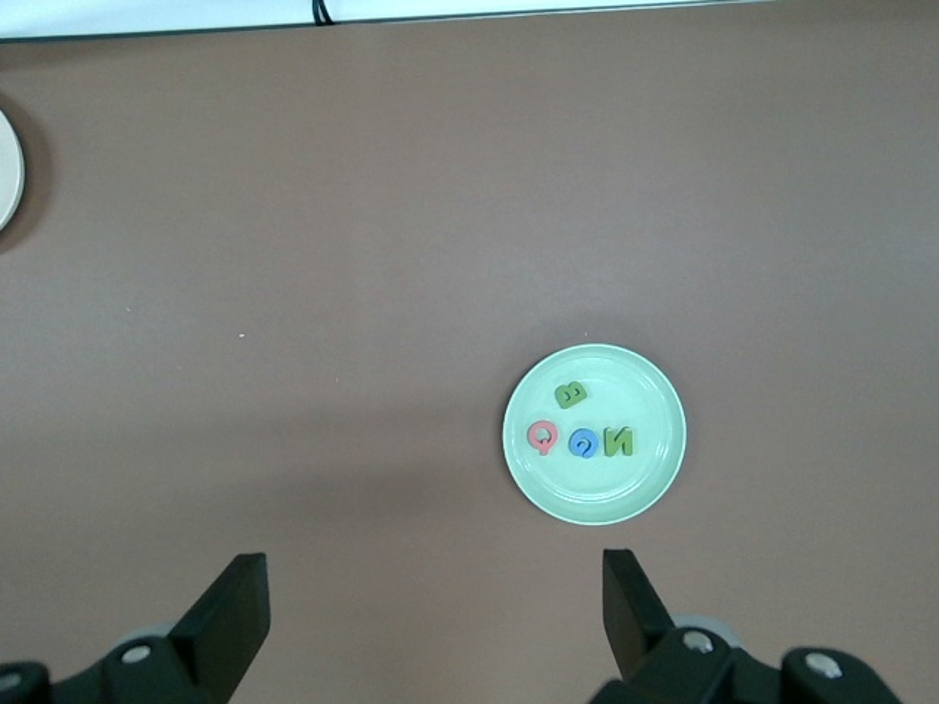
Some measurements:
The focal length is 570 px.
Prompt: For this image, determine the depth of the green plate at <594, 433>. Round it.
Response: Seen from the camera, the green plate at <594, 433> lies at a depth of 63 centimeters.

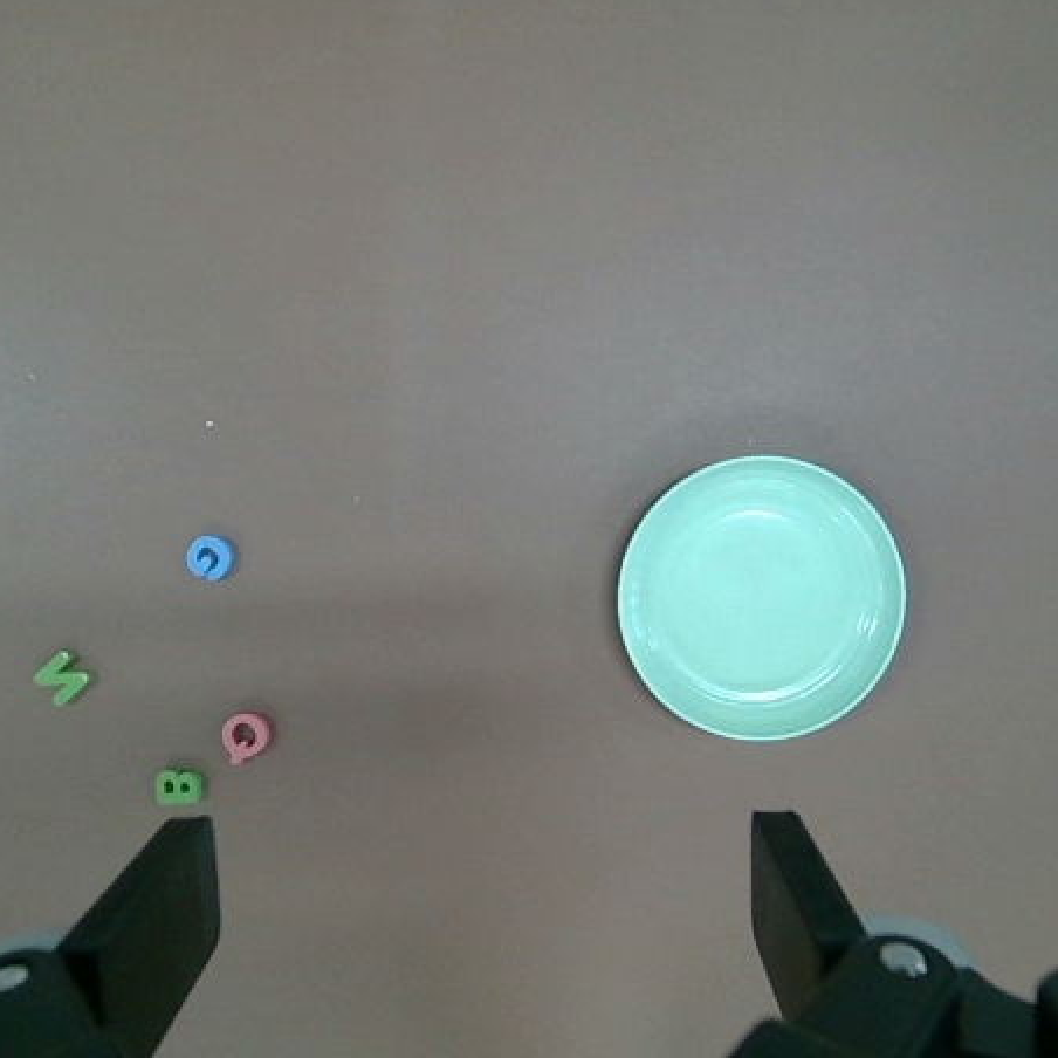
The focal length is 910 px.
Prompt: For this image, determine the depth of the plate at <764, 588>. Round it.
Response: Seen from the camera, the plate at <764, 588> lies at a depth of 64 centimeters.

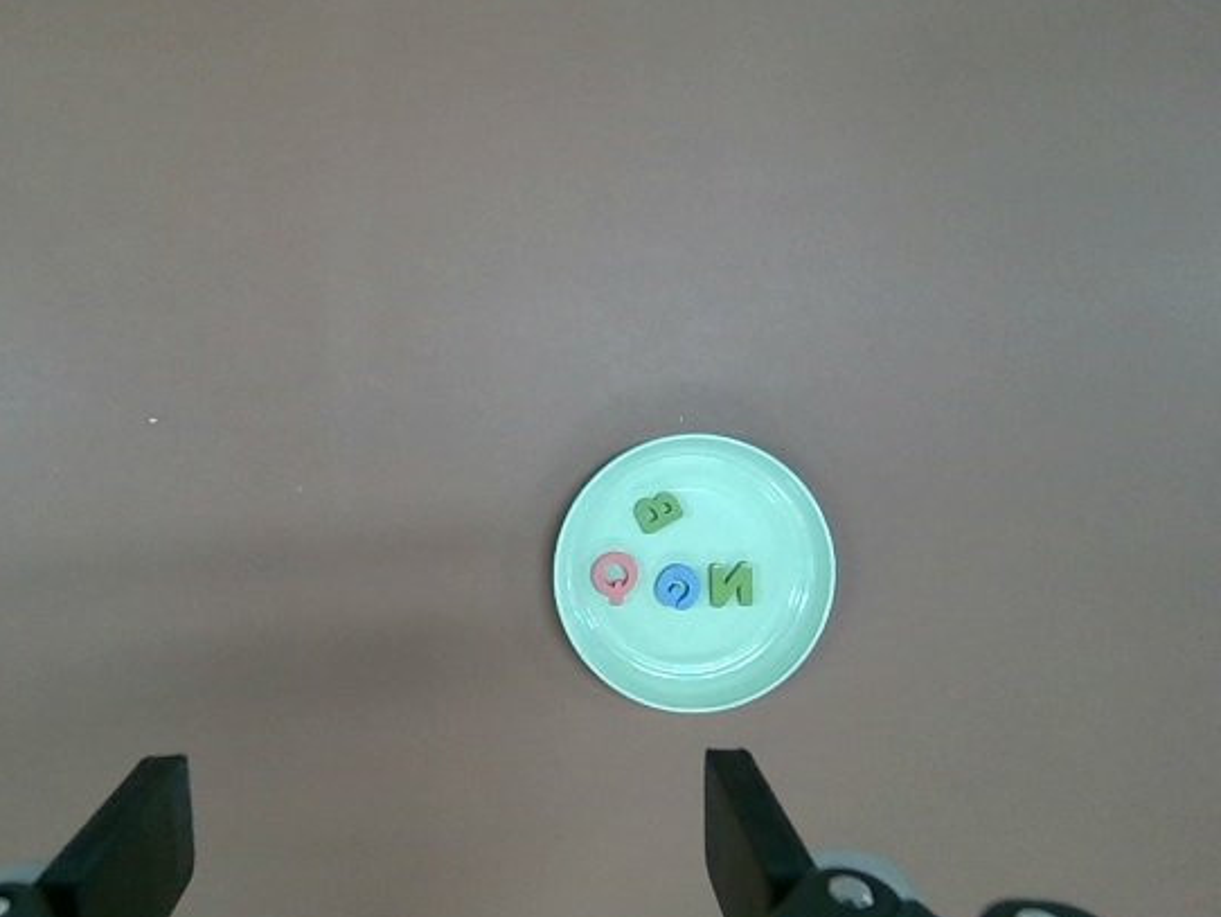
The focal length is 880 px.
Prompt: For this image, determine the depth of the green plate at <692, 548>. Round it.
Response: Seen from the camera, the green plate at <692, 548> lies at a depth of 63 centimeters.

